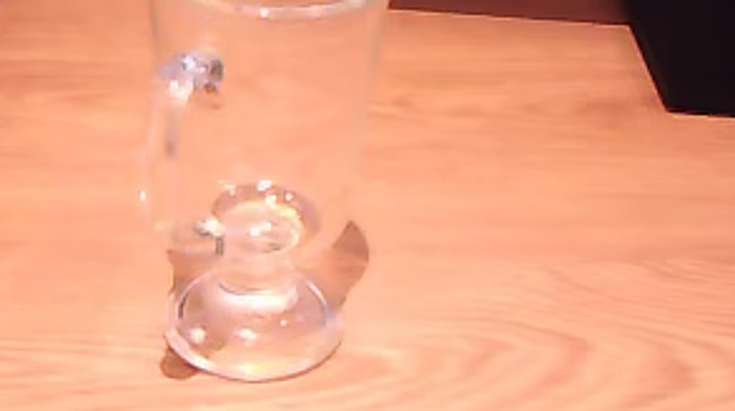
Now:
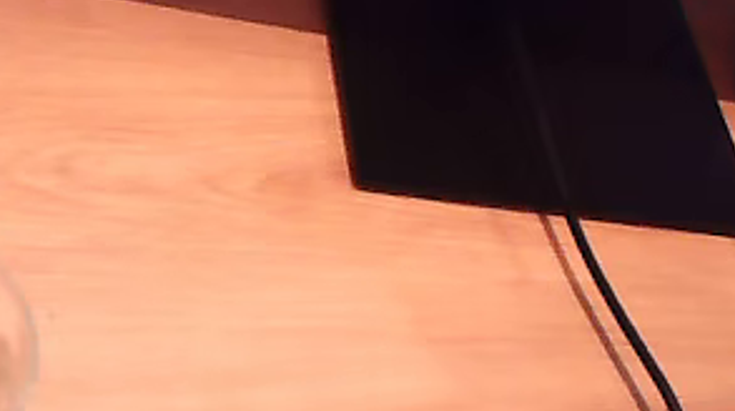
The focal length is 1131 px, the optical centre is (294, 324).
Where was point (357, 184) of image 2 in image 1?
[670, 108]
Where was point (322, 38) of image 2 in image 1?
[625, 27]
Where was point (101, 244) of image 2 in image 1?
[440, 143]
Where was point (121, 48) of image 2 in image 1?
[447, 38]
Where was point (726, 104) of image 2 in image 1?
out of view
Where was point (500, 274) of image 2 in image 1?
out of view
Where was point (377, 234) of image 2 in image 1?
[696, 138]
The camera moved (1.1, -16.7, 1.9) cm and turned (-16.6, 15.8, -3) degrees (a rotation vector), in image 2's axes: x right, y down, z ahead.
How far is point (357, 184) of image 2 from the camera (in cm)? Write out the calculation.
Match in image 1: (670, 108)
Lens distortion: small
Corrected for the turn = (670, 108) rotated by (16.6, -15.8, 3) degrees = (383, -227)
Disparity in y = -227 - 184 = -411 px
Pixels from centre = -227 - 324 = -551 px
Depth = (focal length · move down - pixels from centre · move ahead) / disparity = (1131 · (-16.7) - (-551) · 1.9) / (-411) = (-18887.7 - (-1046.9)) / (-411) = -17840.8 / (-411) = 43.4 cm
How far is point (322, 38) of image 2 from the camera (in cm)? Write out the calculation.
Match in image 1: (625, 27)
Lens distortion: small
Corrected for the turn = (625, 27) rotated by (16.6, -15.8, 3) degrees = (348, -329)
Disparity in y = -329 - 38 = -367 px
Pixels from centre = -329 - 324 = -653 px
Depth = (focal length · move down - pixels from centre · move ahead) / disparity = (1131 · (-16.7) - (-653) · 1.9) / (-367) = (-18887.7 - (-1240.7)) / (-367) = -17647 / (-367) = 48.1 cm
